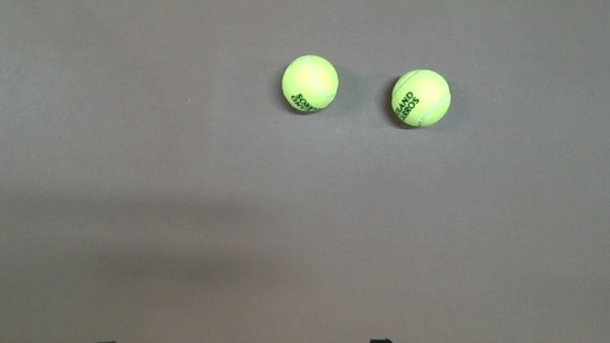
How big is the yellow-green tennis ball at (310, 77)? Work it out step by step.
Actual size ≈ 6.6 cm
Endpoints: (310, 55), (310, 111)
Size in the image = 111 − 55 = 56 px
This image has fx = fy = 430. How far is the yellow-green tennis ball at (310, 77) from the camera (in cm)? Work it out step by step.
Distance from the camera = focal length × actual size / size in the image = 430 × 6.6 / 56 = 50.7 cm
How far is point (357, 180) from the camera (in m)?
0.57
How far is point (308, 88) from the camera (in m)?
0.50
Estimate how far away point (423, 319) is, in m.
0.58
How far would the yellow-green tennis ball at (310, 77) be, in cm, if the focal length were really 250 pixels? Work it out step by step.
Distance from the camera = focal length × actual size / size in the image = 250 × 6.6 / 56 = 29.5 cm
